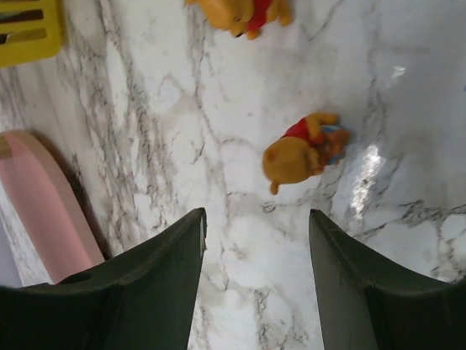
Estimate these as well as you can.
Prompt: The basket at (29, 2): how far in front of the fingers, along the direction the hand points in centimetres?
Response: About 18.7 centimetres

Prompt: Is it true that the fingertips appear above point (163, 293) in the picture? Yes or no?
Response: Yes

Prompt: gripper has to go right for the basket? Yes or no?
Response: No

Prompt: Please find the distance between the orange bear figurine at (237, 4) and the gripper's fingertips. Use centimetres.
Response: About 9.5 centimetres

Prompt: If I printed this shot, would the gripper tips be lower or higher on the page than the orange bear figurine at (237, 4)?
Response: Lower

